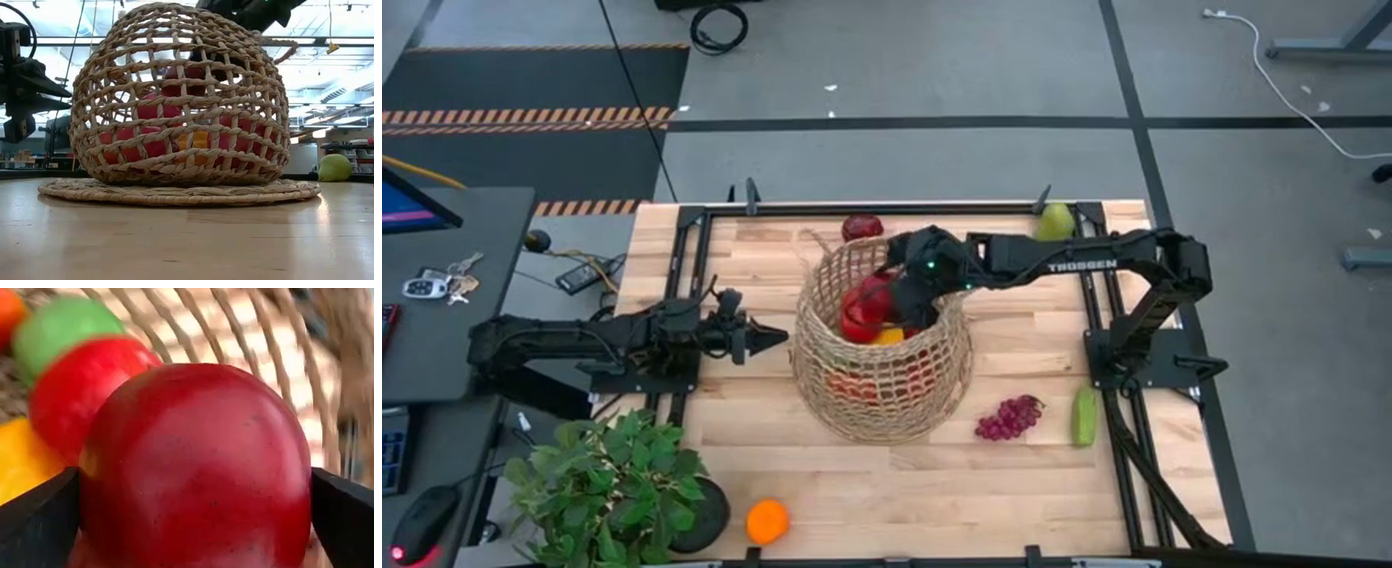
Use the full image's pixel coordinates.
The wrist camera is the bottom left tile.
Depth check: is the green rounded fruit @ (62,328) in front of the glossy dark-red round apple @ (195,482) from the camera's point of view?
No.

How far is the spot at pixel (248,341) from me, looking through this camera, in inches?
9.2 in.

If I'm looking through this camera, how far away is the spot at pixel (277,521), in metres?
0.084 m.

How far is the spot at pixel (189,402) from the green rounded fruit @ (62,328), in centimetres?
14.9 cm.

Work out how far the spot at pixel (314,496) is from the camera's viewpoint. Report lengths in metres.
0.103 m.

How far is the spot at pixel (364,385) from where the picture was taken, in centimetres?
17.7 cm.

